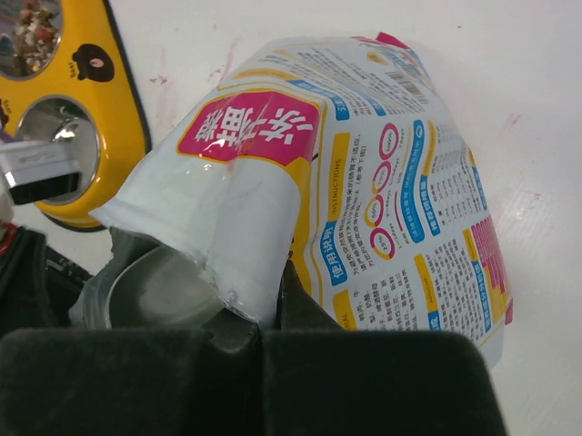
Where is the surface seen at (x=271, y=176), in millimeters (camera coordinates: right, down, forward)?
(-7, -14, 117)

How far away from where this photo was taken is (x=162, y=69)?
456mm

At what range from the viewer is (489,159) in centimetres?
36.1

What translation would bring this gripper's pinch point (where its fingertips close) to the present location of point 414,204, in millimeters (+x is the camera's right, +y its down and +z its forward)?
(81, -29, 72)

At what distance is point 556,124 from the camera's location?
34.4cm

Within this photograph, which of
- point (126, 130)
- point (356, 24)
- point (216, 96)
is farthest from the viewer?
point (126, 130)

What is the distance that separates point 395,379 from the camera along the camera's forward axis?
0.102 feet

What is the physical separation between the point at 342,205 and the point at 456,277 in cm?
10.8

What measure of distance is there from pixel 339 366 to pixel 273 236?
0.079 meters

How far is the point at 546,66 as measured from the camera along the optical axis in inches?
13.52

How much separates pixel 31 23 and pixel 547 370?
2.495 feet

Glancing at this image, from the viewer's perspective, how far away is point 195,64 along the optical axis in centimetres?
44.3

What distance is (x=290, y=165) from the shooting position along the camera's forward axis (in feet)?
0.400

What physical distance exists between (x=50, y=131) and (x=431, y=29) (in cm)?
48.6

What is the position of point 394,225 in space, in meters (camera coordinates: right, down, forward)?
(0.057, 0.003, 0.204)

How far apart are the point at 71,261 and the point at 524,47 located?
614 mm

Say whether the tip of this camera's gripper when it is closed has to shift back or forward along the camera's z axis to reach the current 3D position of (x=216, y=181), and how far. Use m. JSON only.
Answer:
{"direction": "back", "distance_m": 0.025}

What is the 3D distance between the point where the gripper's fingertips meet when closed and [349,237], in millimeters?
45

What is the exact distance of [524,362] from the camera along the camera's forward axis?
35.9 centimetres

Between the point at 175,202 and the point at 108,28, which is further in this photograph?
the point at 108,28

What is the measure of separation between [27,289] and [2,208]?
0.050m

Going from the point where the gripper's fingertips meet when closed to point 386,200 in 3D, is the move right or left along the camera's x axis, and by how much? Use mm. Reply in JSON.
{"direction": "right", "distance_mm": 58}

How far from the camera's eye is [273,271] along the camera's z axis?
0.106m

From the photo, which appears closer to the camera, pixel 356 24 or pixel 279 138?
pixel 279 138

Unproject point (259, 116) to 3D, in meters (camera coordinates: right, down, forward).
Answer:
(-0.013, -0.039, 0.135)

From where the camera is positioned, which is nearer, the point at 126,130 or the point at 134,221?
the point at 134,221

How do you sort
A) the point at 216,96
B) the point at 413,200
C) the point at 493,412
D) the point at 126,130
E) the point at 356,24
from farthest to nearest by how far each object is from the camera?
the point at 126,130 > the point at 356,24 > the point at 413,200 > the point at 216,96 > the point at 493,412
